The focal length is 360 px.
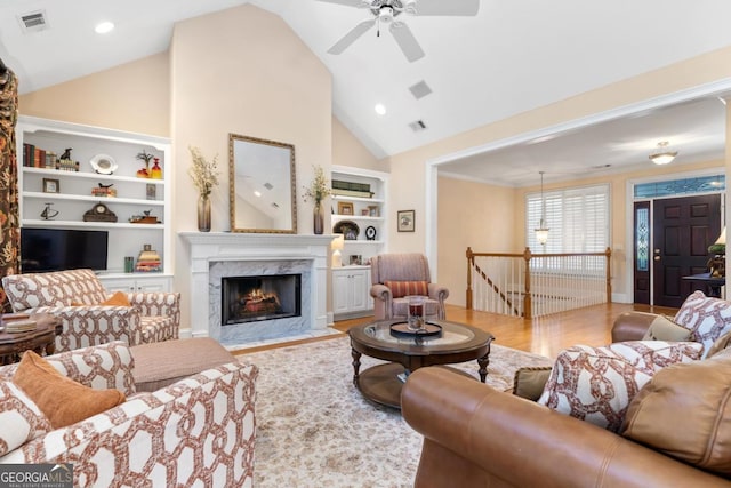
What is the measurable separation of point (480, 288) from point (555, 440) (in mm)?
5974

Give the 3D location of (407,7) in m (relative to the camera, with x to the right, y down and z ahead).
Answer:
(0.32, -1.79, 2.75)

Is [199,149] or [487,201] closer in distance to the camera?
[199,149]

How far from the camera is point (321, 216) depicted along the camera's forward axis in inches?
196

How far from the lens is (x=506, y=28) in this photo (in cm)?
359

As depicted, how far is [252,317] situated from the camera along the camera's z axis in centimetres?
470

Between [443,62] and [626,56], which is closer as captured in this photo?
[626,56]

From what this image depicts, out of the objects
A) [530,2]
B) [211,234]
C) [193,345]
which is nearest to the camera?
[193,345]

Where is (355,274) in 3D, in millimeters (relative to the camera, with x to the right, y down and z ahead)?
(-150, 478, 5617)

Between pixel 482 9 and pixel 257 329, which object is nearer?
pixel 482 9

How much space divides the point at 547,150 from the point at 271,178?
4235 millimetres

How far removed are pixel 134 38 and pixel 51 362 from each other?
3859mm

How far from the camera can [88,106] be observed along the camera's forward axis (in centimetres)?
406

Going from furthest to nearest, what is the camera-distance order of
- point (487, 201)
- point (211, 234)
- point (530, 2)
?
1. point (487, 201)
2. point (211, 234)
3. point (530, 2)

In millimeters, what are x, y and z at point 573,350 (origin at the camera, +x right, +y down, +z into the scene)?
(641, 327, 1116)

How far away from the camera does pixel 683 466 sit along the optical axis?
78cm

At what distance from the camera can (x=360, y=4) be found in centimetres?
273

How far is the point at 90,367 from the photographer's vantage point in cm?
150

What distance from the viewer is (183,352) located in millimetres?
2176

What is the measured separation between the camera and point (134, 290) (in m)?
3.96

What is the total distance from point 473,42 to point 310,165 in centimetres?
249

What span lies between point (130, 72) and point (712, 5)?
5627 mm

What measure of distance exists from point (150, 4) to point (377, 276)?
3752mm
